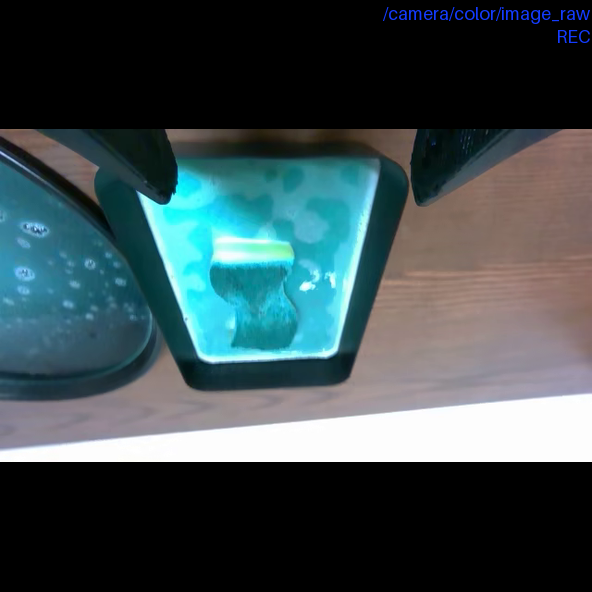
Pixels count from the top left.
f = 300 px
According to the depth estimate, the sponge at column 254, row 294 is 25.0 centimetres from the camera.
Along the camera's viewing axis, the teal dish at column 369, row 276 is 26.2 centimetres out.
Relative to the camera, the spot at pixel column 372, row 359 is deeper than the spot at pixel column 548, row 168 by 18.0 centimetres.
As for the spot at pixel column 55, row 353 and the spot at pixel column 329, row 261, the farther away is the spot at pixel column 55, row 353.
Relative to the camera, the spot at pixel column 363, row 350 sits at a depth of 38.2 centimetres.
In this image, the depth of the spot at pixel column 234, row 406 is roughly 47.7 centimetres.
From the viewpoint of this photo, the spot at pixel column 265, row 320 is 27.3 centimetres away.
